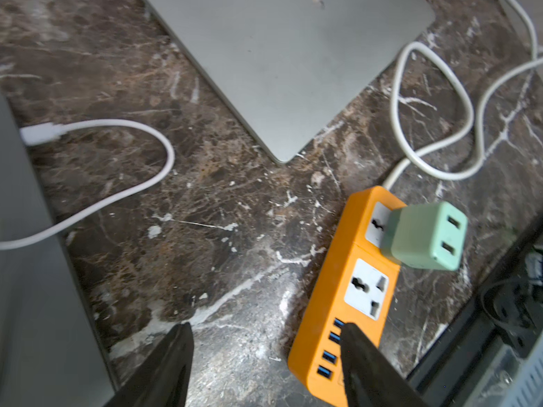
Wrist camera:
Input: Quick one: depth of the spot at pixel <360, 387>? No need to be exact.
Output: Its depth is about 0.08 m.
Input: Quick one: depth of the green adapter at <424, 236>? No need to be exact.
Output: Its depth is about 0.16 m.
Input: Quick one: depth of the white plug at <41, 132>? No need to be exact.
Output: Its depth is about 0.15 m.
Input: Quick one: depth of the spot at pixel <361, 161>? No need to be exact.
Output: Its depth is about 0.24 m.
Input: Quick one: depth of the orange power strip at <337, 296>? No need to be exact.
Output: Its depth is about 0.17 m.
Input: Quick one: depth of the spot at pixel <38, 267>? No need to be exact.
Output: Its depth is about 0.13 m.
